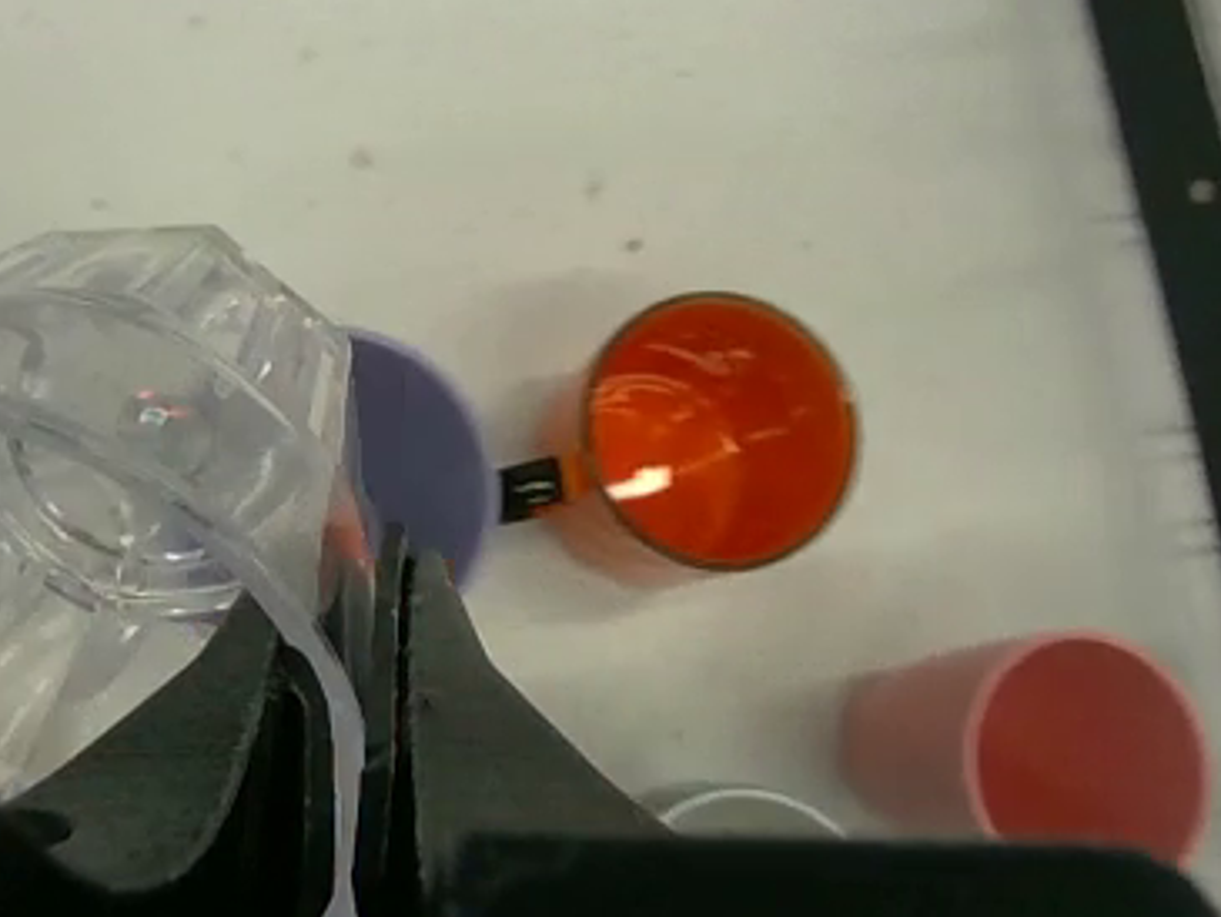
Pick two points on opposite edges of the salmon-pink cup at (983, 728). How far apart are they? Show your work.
Actual size ≈ 10.9 cm
Opposite edges: (847, 711), (1205, 757)
Size in pixels = √((1205 − 847)² + (757 − 711)²) = 361 px
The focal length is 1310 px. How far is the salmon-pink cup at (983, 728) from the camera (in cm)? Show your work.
Distance = focal length × actual size / size in pixels = 1310 × 10.9 / 361 = 39.6 cm
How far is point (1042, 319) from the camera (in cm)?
51.8
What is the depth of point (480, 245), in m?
0.49
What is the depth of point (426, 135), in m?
0.49
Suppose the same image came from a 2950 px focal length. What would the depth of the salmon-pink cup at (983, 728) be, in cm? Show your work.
Distance = focal length × actual size / size in pixels = 2950 × 10.9 / 361 = 89.1 cm
